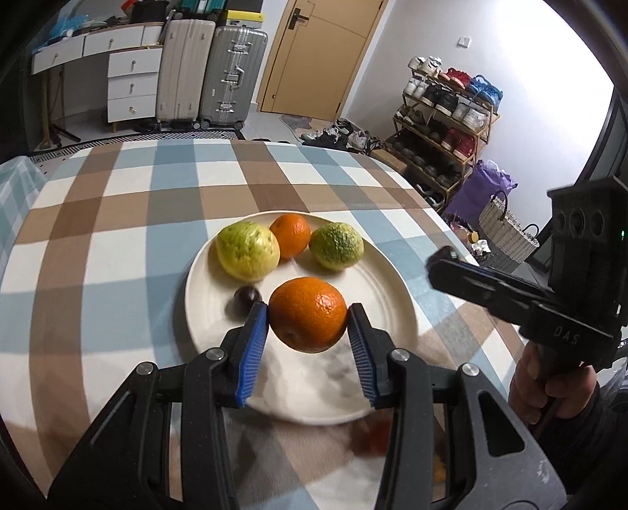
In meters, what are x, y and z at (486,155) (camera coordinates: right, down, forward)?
(1.216, -0.611, 1.234)

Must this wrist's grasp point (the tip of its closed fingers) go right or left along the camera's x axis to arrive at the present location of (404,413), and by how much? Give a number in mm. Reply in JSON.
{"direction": "right", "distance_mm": 27}

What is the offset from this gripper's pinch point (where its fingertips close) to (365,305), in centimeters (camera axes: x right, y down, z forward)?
(5.5, 2.3, 9.3)

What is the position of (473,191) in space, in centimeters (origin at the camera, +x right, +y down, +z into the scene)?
(96.2, -31.4, 113.6)

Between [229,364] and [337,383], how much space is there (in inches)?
4.70

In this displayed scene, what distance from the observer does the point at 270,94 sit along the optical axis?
187.2cm

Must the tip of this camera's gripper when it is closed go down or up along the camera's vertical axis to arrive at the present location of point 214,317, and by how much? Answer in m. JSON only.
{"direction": "down", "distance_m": 0.020}

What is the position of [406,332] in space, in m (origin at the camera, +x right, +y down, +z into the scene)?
(0.089, 0.079, 0.196)

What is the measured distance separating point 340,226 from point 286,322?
0.129 metres

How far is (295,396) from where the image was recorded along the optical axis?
5.73 inches

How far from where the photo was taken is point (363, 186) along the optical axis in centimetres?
41.1

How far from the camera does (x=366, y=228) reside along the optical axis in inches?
12.65

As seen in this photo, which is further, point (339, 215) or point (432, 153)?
point (432, 153)

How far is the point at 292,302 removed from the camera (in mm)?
115

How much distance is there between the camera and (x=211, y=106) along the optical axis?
129.3cm

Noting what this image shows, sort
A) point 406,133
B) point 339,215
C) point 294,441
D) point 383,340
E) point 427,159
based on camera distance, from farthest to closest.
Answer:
point 406,133 → point 427,159 → point 339,215 → point 294,441 → point 383,340

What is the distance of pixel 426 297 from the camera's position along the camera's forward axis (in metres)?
0.265

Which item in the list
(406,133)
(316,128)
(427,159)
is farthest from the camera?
(316,128)

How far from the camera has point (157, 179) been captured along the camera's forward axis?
0.261m

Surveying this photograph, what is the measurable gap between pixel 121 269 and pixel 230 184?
17.7 centimetres

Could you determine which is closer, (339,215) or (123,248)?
(123,248)

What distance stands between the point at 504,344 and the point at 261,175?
1.464 feet

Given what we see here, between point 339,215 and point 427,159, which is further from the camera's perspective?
point 427,159

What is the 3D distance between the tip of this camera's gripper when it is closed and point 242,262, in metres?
0.069

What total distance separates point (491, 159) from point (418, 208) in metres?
1.383

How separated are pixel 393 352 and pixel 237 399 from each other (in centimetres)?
5.8

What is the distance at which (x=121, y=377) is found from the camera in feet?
0.367
